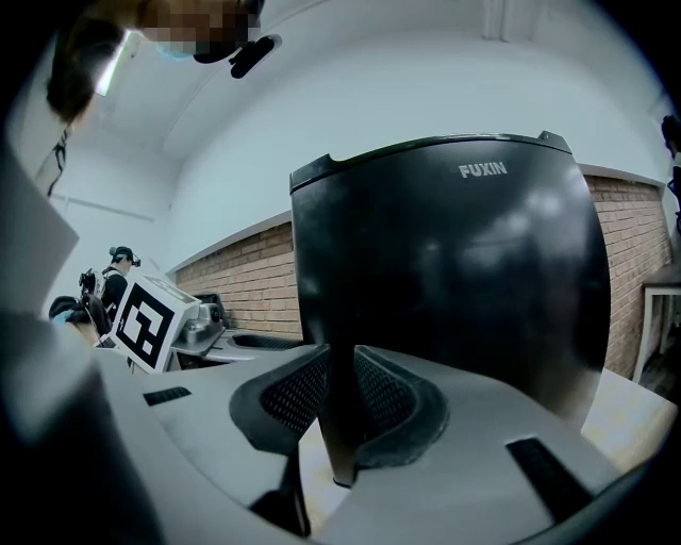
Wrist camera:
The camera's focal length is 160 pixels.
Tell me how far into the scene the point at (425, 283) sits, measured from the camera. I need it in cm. 12.9cm
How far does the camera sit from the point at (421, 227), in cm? 13.1cm
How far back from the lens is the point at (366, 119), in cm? 56.5cm
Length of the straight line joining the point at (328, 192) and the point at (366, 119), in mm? 722mm
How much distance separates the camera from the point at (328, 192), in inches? 6.0in
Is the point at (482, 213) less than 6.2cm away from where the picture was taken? No
